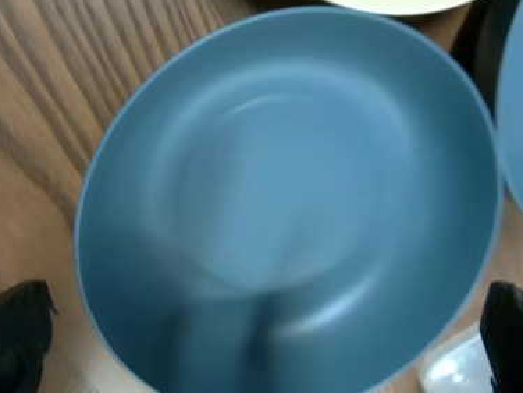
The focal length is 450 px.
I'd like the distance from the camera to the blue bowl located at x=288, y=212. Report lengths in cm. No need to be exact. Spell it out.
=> twenty-five centimetres
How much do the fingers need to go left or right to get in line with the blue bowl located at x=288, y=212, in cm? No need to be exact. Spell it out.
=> right one centimetre
